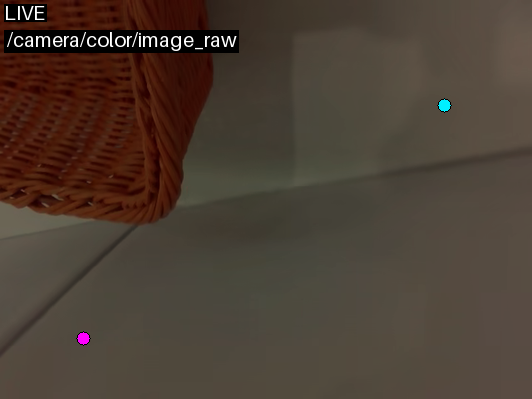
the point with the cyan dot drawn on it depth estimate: 10.2 in
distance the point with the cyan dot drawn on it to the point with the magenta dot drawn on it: 8.3 in
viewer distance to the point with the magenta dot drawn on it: 9.6 in
